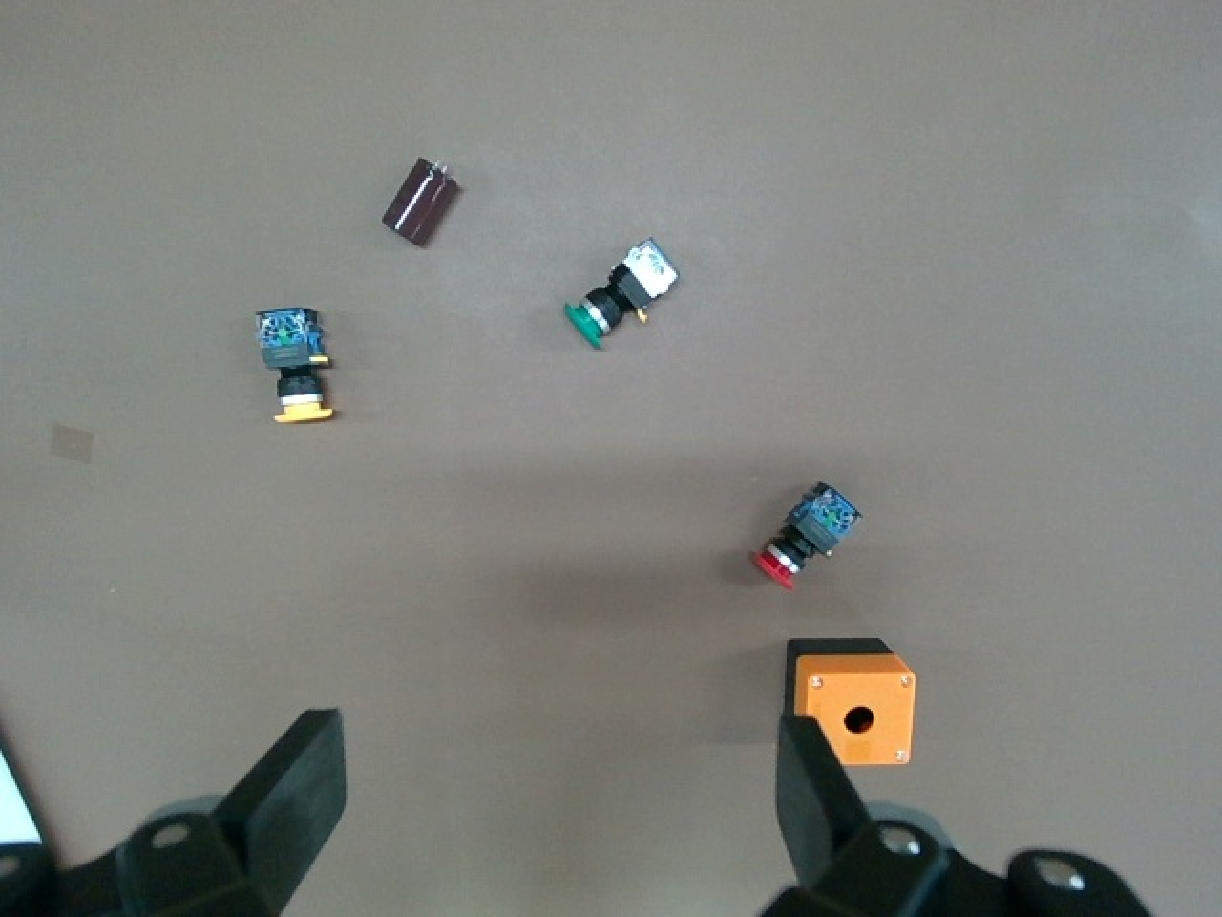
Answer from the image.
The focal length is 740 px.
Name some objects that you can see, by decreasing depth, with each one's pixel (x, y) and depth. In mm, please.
yellow push button switch: [860, 692], 526 mm
dark brown cylinder: [428, 190], 498 mm

